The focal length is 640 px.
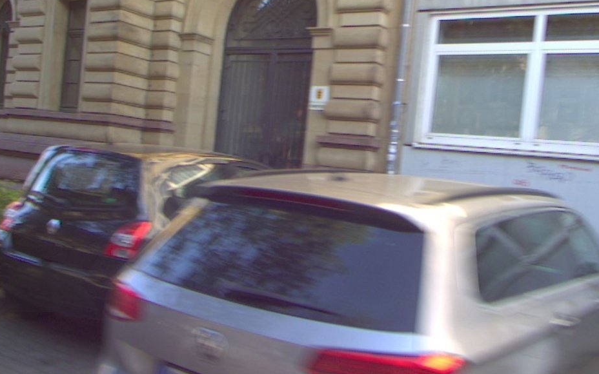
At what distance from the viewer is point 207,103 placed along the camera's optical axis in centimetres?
1217

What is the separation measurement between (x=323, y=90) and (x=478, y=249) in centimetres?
790

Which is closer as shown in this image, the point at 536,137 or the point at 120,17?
the point at 536,137

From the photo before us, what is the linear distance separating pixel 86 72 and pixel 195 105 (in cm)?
211

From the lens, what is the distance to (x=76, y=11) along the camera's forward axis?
13.3m

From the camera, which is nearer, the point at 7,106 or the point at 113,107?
the point at 113,107

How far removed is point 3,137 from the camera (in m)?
13.3

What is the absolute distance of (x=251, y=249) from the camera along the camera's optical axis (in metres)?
2.33

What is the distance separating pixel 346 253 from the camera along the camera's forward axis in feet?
7.12

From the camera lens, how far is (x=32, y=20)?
13.1 m

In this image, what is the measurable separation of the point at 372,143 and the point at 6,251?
5.73 meters

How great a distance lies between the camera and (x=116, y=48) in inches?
455

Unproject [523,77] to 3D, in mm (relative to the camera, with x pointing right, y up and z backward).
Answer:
(3131, 1485, -8822)

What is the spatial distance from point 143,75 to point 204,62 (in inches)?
45.5

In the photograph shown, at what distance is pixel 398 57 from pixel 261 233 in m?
7.47

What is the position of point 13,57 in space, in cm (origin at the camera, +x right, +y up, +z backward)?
(-613, 269, -1399)

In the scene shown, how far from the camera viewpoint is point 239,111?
1378 centimetres

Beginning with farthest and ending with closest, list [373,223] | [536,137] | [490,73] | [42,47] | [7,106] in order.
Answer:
1. [7,106]
2. [42,47]
3. [490,73]
4. [536,137]
5. [373,223]

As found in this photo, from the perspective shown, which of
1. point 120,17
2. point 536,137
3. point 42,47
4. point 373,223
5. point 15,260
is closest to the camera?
point 373,223

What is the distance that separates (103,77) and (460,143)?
658 centimetres

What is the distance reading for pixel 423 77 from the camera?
30.9ft

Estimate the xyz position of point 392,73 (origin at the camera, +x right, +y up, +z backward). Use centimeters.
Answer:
(142, 165, -964)

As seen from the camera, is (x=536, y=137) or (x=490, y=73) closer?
(x=536, y=137)
